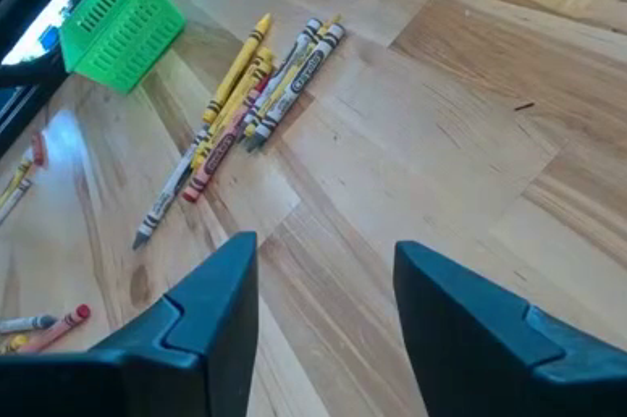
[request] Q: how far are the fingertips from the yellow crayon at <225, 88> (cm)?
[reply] 26.7 cm
